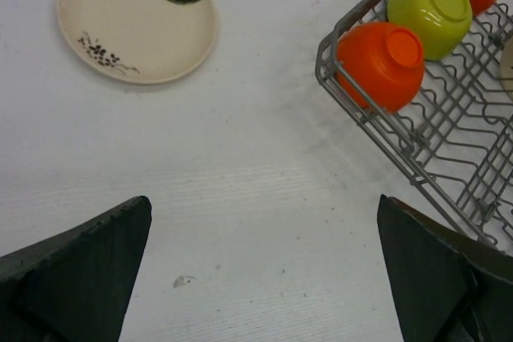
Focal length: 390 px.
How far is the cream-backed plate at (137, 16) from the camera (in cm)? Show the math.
True size ~ 15.1 cm
Edges: (58, 15), (216, 15)
Apparent size = 216 - 58 = 158 px
Depth = focal length * true size / apparent size = 390 * 15.1 / 158 = 37.3 cm
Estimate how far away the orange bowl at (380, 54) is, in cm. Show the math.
True size ~ 10.1 cm
Edges: (356, 27), (417, 93)
Apparent size = sqrt((417 - 356)**2 + (93 - 27)**2) = 90 px
Depth = focal length * true size / apparent size = 390 * 10.1 / 90 = 43.8 cm
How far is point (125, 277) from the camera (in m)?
0.125
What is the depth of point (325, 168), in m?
0.424
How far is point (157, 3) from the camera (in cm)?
40.5
